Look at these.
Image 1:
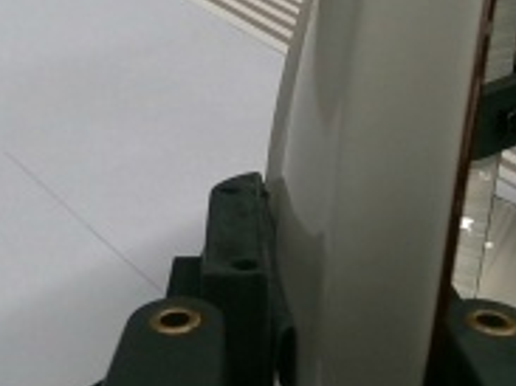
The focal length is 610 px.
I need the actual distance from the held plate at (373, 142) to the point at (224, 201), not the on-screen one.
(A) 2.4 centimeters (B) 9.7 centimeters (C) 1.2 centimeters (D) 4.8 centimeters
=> D
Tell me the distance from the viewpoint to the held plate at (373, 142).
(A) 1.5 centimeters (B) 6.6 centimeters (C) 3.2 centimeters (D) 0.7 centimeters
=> B
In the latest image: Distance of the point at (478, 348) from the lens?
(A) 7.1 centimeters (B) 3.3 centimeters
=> A
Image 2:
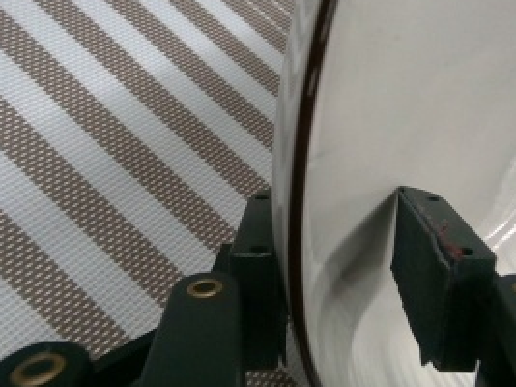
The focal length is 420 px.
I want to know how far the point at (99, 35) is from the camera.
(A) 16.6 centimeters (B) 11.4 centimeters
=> A
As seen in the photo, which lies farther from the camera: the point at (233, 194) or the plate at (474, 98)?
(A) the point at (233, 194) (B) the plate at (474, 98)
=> A
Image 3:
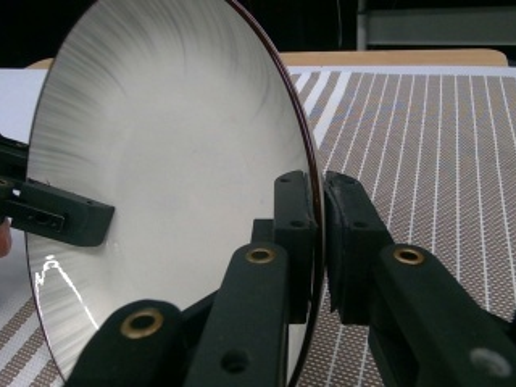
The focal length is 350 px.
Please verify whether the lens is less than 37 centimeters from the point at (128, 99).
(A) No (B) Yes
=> B
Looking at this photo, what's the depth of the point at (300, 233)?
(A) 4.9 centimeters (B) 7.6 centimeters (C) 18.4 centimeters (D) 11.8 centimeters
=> B
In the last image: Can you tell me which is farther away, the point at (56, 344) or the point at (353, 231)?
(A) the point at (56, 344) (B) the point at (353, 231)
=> A
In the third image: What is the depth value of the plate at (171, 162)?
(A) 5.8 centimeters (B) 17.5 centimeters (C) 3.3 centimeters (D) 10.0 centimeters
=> B
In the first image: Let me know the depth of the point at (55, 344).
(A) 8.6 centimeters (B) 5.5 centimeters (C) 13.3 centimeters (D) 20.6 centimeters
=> D
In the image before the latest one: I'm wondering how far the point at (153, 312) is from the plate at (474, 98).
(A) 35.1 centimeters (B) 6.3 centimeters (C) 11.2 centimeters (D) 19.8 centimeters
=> C
